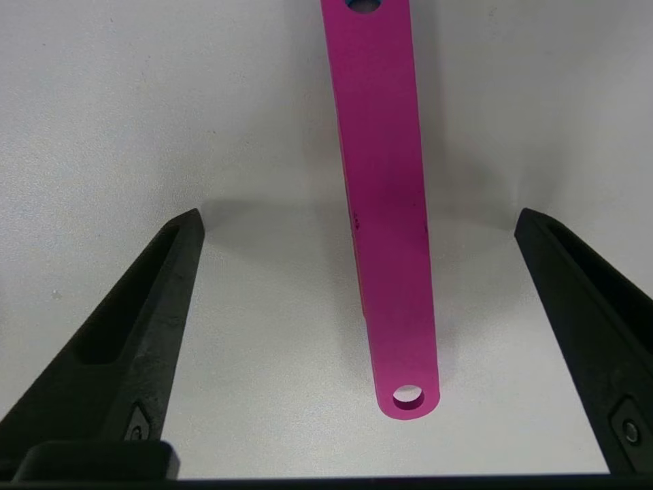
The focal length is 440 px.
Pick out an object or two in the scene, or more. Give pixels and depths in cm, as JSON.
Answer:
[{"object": "pink bar", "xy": [389, 224], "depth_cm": 11.4}]

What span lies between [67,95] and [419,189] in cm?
9.5

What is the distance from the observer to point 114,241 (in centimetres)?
12.9

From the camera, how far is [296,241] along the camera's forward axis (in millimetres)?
129

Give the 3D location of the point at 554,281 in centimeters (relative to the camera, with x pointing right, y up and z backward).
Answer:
(5.3, -0.8, -10.1)

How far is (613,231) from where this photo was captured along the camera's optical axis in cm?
12.8

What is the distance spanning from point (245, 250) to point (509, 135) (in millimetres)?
81

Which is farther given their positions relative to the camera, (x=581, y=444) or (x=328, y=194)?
(x=581, y=444)

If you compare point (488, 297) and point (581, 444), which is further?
point (581, 444)

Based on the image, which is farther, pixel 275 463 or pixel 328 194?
pixel 275 463

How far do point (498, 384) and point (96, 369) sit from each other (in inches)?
4.87

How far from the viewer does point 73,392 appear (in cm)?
7.0

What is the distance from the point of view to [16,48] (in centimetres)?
11.1

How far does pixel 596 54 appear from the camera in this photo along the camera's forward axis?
111 millimetres

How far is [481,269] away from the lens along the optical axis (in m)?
0.132

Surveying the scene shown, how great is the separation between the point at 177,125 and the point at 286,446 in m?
0.114

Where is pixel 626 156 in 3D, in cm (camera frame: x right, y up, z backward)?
(8.4, 2.5, -12.0)

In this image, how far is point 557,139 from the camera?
0.119 metres
